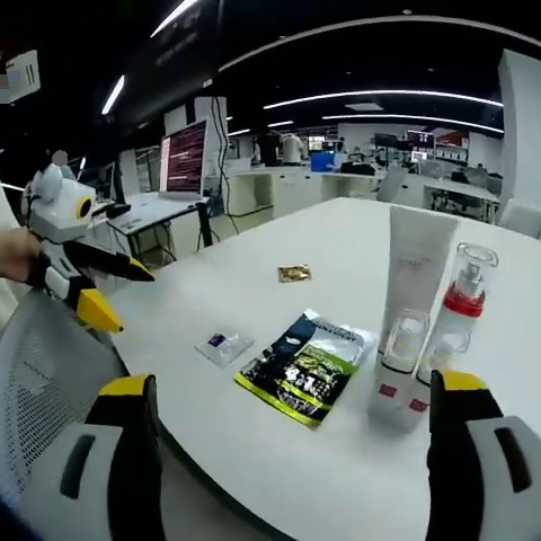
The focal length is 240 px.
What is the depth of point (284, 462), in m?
0.166
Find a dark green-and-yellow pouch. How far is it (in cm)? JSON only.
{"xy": [308, 366], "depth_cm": 26.9}
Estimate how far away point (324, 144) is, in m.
5.385
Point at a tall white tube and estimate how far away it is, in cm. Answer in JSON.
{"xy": [418, 265], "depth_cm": 18.4}
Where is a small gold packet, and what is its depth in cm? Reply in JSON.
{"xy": [294, 273], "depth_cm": 49.2}
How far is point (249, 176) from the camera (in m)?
3.657
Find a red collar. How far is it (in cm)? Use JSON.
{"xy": [460, 304], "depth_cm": 15.7}
